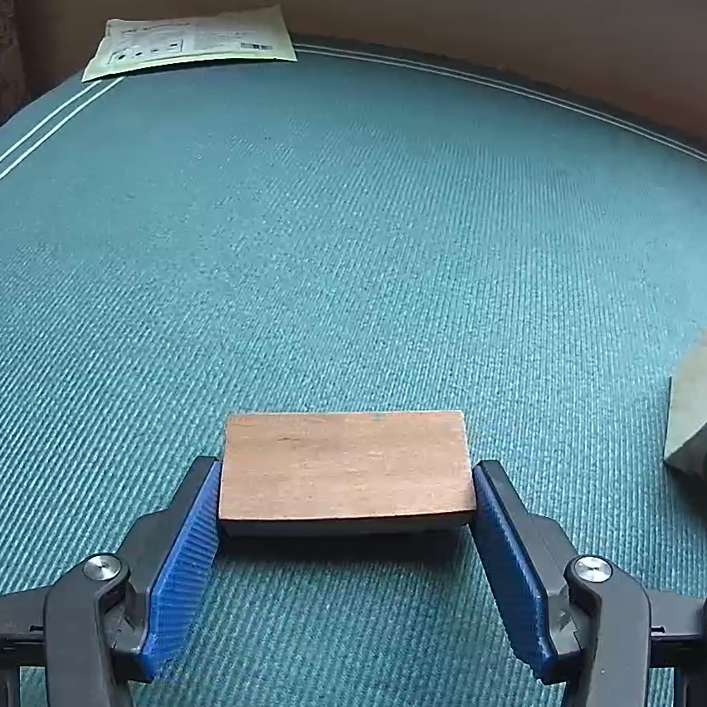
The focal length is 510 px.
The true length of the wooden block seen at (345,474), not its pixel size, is 58 millimeters.
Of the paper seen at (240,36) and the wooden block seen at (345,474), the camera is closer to the wooden block.
